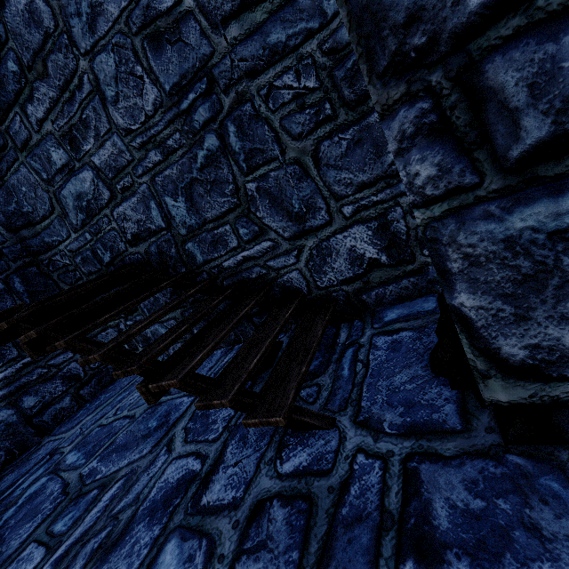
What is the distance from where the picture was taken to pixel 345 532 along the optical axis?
4.19 feet

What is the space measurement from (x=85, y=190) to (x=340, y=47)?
3654mm

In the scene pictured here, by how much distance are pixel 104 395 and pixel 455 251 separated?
18.6 feet

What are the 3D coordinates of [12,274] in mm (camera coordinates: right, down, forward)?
(-4404, -165, 4598)

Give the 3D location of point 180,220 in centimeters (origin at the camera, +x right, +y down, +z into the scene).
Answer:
(-131, -81, 357)

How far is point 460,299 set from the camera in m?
1.26

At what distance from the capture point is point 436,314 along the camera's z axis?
249cm

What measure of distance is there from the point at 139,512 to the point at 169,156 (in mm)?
3321

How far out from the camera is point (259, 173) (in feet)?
9.73

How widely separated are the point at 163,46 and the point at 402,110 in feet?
9.60

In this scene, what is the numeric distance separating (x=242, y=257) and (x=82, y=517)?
106 inches

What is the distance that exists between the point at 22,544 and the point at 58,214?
4.00 meters

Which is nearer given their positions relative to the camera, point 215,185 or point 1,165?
point 215,185

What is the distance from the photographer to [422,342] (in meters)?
2.22

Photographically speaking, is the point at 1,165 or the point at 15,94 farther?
the point at 1,165

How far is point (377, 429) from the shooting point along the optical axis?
1.69 metres

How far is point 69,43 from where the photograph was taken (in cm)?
313

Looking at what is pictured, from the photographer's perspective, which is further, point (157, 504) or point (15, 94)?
point (15, 94)

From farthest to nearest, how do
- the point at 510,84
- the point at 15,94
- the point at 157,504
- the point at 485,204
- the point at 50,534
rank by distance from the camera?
1. the point at 15,94
2. the point at 50,534
3. the point at 157,504
4. the point at 485,204
5. the point at 510,84

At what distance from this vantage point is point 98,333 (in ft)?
17.0

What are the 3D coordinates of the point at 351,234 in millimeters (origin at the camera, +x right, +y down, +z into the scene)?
(678, -508, 2875)

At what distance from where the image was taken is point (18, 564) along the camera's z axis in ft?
6.80

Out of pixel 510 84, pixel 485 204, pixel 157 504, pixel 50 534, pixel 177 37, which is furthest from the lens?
pixel 177 37
